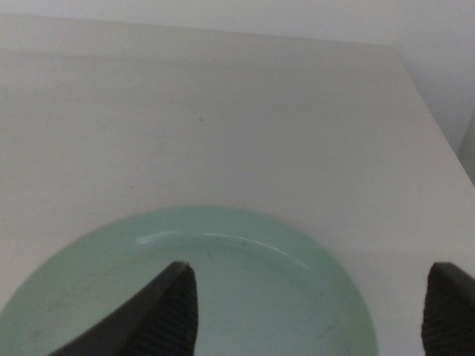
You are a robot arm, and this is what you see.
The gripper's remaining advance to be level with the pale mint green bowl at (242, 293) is 12.7 centimeters.
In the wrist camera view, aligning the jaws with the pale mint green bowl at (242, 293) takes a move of 3.4 centimeters left and 9.0 centimeters down.
